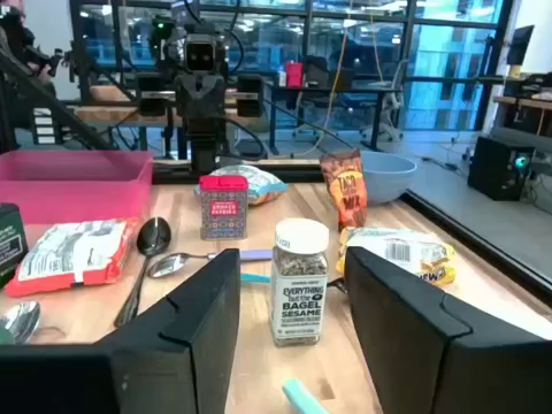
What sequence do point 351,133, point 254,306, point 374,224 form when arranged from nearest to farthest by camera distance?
point 254,306 < point 374,224 < point 351,133

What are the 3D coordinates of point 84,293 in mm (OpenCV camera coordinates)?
(-203, 92, 390)

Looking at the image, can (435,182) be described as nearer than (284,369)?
No

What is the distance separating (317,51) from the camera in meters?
4.666

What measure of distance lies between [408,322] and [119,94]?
1.943 m

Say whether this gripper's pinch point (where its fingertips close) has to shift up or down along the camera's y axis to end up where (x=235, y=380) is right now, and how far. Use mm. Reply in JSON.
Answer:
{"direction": "down", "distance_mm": 122}

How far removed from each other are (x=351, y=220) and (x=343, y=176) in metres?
0.066

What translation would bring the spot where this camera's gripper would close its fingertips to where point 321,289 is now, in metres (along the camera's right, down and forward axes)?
(0.031, 0.052, 0.211)

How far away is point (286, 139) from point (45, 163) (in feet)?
14.000

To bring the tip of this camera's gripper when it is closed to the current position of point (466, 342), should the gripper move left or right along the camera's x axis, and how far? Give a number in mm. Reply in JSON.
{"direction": "right", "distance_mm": 23}

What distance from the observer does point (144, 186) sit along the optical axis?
0.610m

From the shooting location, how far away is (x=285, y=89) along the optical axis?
14.680ft

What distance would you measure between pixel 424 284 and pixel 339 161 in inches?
19.19

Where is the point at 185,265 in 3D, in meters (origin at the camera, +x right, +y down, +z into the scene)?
(-0.110, 0.070, 0.452)

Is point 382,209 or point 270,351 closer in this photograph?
point 270,351

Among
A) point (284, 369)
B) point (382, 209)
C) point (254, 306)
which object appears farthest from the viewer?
point (382, 209)

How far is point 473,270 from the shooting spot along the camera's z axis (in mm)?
482

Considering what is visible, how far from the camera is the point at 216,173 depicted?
64.1cm

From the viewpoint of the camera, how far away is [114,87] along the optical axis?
5.885 feet

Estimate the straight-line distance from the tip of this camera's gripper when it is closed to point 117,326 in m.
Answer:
0.296

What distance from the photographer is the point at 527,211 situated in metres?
3.167

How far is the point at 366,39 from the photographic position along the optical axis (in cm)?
472.6

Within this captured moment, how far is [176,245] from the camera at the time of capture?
1.653ft

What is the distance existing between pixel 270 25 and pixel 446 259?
15.038 feet

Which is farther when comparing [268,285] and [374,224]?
[374,224]

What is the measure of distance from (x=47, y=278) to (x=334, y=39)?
16.044 feet

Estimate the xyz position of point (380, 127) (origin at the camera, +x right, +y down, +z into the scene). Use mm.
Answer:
(1420, -1094, 5145)
